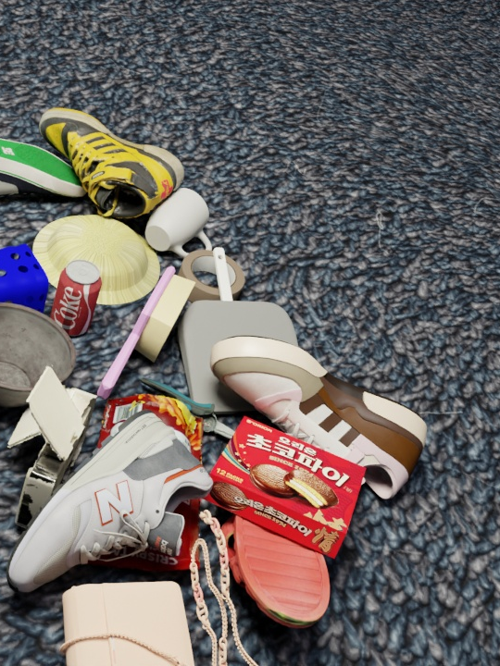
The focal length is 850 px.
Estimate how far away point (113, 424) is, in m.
0.91
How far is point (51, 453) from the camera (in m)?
0.85
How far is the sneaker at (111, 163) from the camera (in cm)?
124.5
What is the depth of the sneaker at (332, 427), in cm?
103.2
